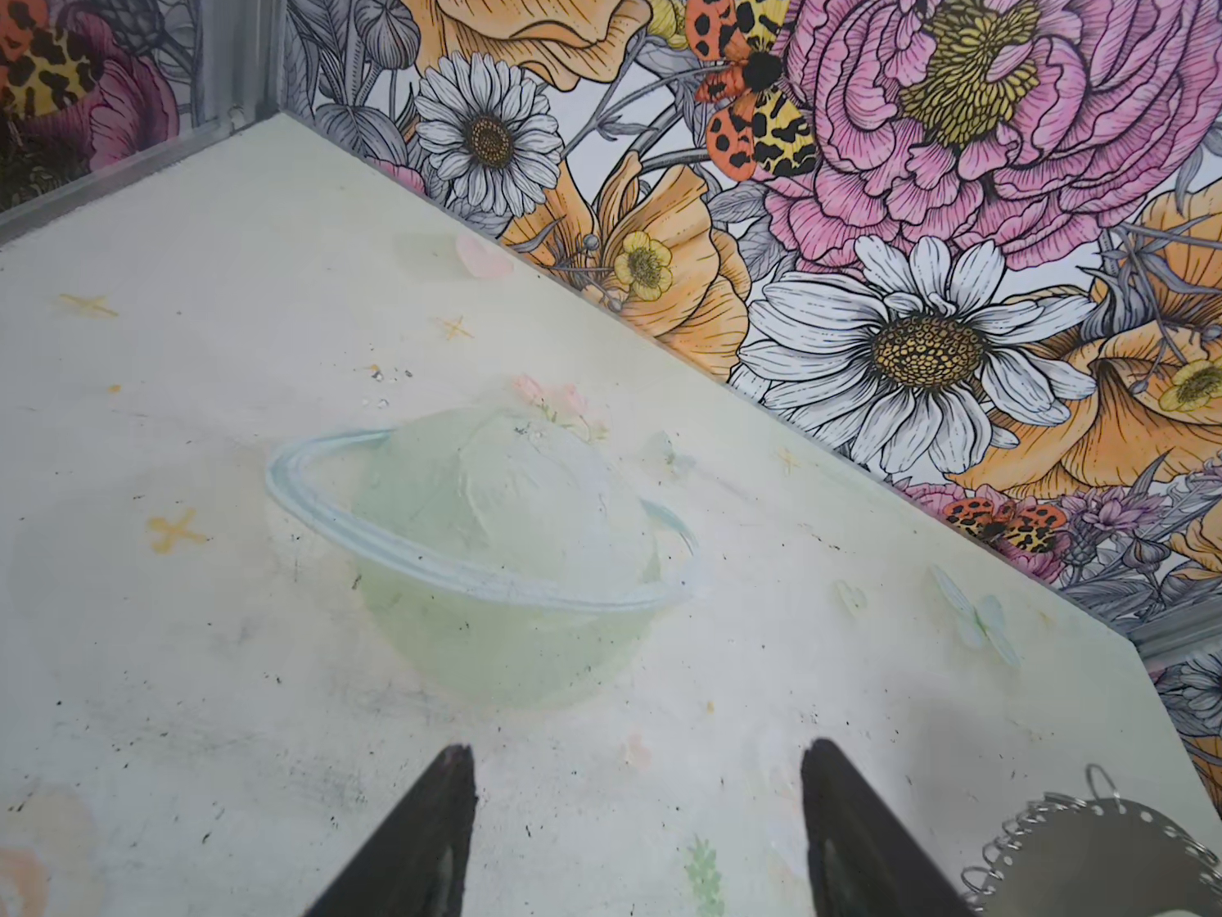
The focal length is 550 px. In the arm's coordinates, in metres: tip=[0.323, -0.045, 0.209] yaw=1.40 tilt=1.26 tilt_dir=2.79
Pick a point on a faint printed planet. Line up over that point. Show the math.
Faint printed planet: at (488, 543)
Spot straight below the gripper: (393, 913)
Offset right in the picture ≈ 0.007 m
Offset up in the picture ≈ 0.167 m
Picture right, in the arm's axes = (cos(yaw), sin(yaw)) = (cos(1.40), sin(1.40)) = (0.170, 0.985)
Picture up, in the arm's axes = (-sin(yaw), cos(yaw)) = (-0.985, 0.170)
Move = offset right * picture right + offset up * picture up = 0.007 * (0.170, 0.985) + 0.167 * (-0.985, 0.170) = (-0.163, 0.035) m
New position = tip + move = (0.323, -0.045) + (-0.163, 0.035) = (0.160, -0.010) m
Distance to move = sqrt((-0.163)^2 + 0.035^2) = 0.167 m
Lined up before the move (within 0.02 m)? 0.167 >= 0.02, so no
